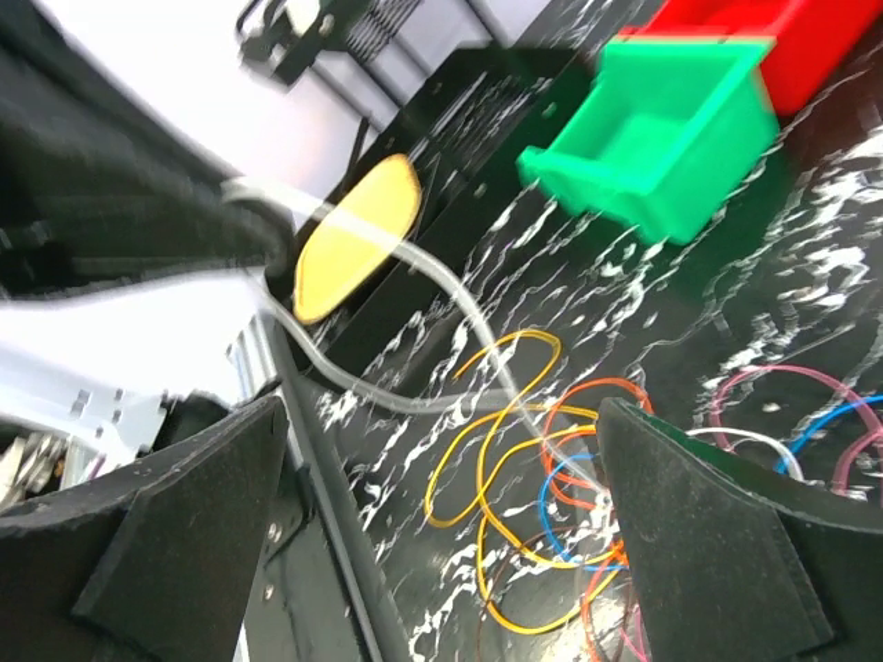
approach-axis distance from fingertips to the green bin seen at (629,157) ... 0.341 meters
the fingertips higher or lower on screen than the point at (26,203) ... Lower
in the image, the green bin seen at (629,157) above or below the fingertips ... Above
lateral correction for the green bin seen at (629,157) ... Right 0.163 meters
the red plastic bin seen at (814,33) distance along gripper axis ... 0.296 meters
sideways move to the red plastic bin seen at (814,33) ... Right 0.244 meters
